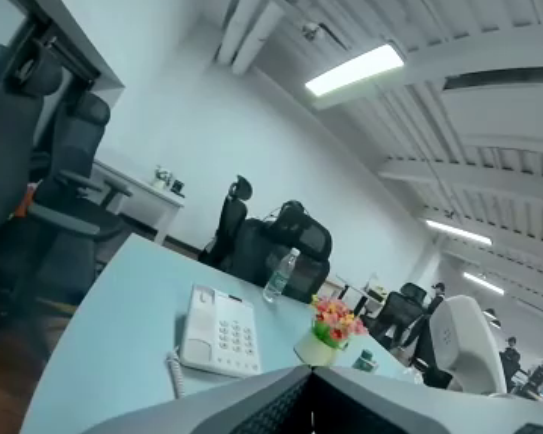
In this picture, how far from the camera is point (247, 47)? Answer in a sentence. The camera depth at point (247, 47) is 2.33 m.
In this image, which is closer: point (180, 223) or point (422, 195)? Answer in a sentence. Looking at point (180, 223) and point (422, 195), what sits nearer the lens is point (180, 223).
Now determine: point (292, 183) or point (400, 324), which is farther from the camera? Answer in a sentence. Of point (292, 183) and point (400, 324), the more distant from the viewpoint is point (292, 183).
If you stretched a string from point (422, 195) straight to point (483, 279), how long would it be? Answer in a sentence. The segment joining point (422, 195) and point (483, 279) has a length of 2.56 m.
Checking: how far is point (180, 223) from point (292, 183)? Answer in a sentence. Measured in 3D, the distance from point (180, 223) to point (292, 183) is 1.63 m.
